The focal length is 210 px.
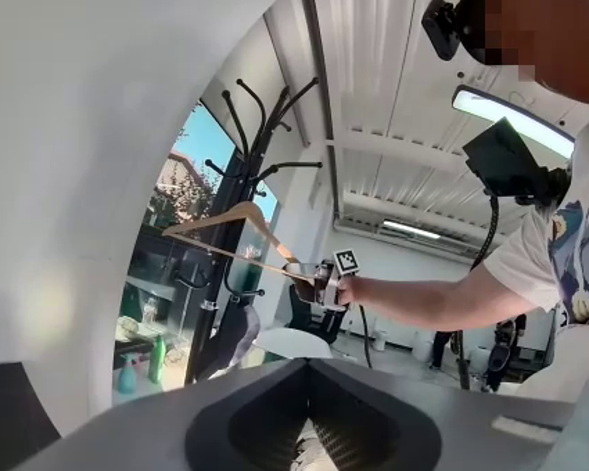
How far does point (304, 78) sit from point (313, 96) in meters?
0.211

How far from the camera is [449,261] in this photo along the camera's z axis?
3644 millimetres

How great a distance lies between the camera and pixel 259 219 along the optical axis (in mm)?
562

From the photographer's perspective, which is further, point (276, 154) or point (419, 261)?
point (419, 261)

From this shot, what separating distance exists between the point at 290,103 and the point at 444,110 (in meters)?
1.766

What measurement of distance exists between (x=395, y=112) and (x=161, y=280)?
2373mm

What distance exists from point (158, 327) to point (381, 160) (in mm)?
2894

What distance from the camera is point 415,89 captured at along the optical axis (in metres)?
1.453

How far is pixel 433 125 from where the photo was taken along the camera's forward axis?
5.648 ft

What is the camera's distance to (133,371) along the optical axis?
2.160 feet

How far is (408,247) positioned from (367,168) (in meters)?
2.068

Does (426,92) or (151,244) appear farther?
(426,92)

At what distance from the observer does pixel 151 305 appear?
107.3 centimetres

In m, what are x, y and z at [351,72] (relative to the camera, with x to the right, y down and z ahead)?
(0.465, -1.424, 1.556)

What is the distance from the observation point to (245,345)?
0.547m

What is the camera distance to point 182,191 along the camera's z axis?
1.046 metres

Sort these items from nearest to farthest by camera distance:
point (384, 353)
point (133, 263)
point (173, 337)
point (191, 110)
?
point (191, 110)
point (133, 263)
point (173, 337)
point (384, 353)

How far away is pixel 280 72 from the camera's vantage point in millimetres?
1382

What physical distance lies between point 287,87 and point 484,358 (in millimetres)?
5153

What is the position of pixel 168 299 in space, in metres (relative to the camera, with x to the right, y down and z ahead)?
(-0.785, 0.382, 1.155)

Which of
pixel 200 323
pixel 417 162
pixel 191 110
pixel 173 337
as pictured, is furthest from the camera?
pixel 417 162

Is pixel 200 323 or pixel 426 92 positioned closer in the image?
pixel 200 323

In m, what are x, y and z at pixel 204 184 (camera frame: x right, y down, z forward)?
(-0.528, -0.302, 1.184)
